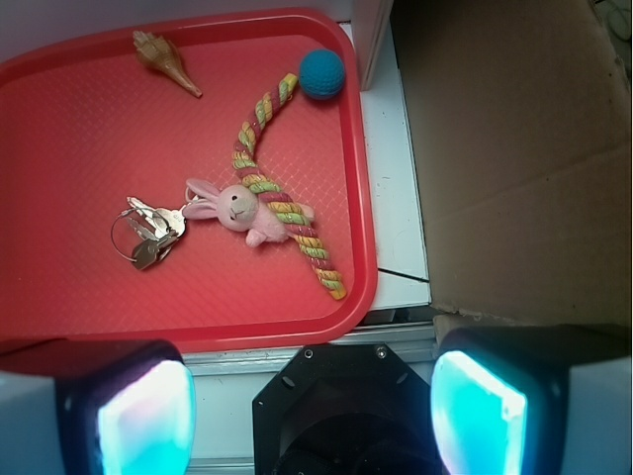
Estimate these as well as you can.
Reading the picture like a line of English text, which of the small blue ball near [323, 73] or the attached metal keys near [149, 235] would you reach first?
the attached metal keys

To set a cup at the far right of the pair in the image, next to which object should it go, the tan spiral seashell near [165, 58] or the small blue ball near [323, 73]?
the small blue ball

